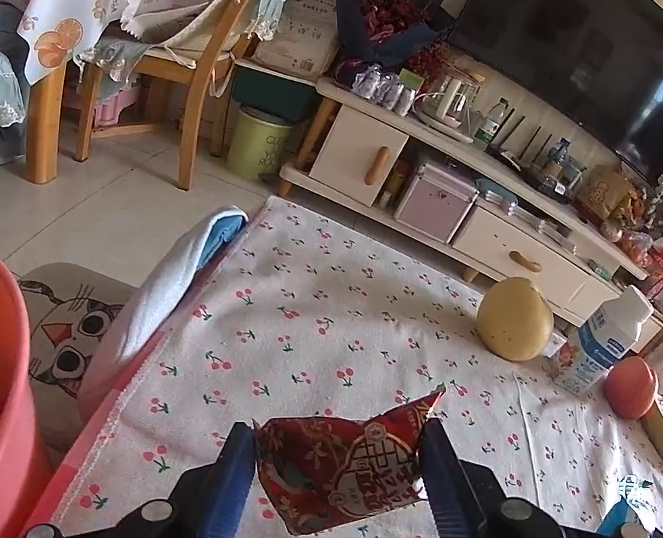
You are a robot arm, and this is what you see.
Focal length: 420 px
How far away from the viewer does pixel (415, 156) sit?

about 4.5 ft

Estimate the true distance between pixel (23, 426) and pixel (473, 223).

about 4.6 ft

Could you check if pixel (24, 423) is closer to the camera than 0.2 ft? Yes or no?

no

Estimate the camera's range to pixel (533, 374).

about 1.3 ft

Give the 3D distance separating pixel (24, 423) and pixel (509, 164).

about 5.3 ft

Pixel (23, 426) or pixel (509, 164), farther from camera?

pixel (509, 164)

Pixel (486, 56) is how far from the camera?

about 4.4 ft

